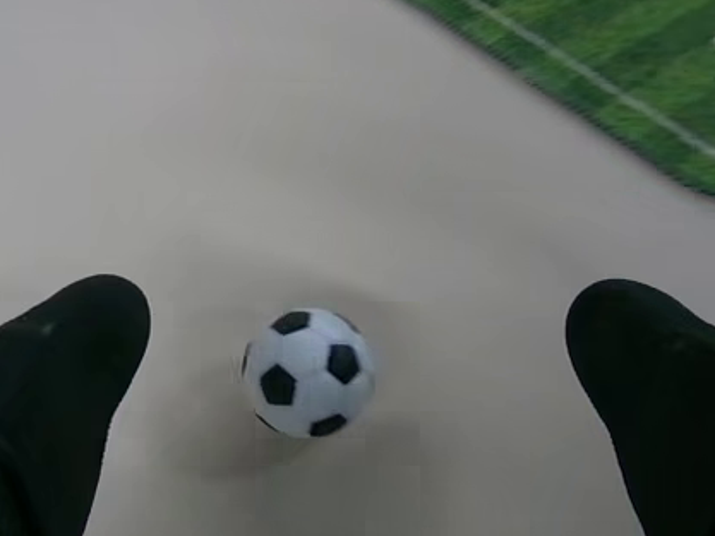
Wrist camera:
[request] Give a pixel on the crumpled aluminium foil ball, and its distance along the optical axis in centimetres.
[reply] Crumpled aluminium foil ball not visible.
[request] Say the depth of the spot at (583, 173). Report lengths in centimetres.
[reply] 16.4 centimetres.
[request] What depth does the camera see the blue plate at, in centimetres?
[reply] Blue plate not found.
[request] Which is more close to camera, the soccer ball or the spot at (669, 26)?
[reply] The soccer ball.
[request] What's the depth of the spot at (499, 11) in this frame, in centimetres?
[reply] 20.5 centimetres.
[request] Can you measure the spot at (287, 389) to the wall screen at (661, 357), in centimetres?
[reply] Not visible.
